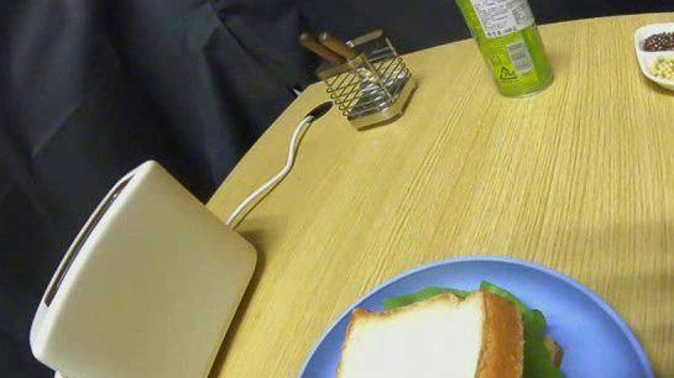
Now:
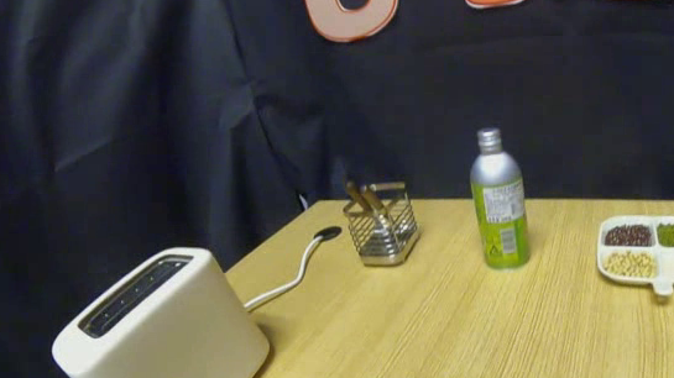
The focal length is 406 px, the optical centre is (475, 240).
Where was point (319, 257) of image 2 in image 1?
[310, 138]
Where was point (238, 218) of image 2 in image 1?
[235, 134]
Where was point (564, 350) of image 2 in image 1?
[622, 182]
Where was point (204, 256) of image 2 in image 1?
[147, 168]
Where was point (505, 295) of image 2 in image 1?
[530, 124]
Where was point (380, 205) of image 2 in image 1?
[362, 61]
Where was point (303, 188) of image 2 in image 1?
[292, 80]
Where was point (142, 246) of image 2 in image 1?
hidden
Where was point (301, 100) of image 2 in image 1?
out of view
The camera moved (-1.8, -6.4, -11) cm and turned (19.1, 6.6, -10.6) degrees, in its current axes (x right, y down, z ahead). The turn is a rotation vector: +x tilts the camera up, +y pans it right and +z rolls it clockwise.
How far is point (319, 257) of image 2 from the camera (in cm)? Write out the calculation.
Match in image 1: (310, 138)
Lens distortion: too large to triangulate
Estimated depth: about 63.8 cm
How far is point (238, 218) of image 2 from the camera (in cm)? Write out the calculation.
Match in image 1: (235, 134)
Lens distortion: too large to triangulate
Estimated depth: about 97.7 cm
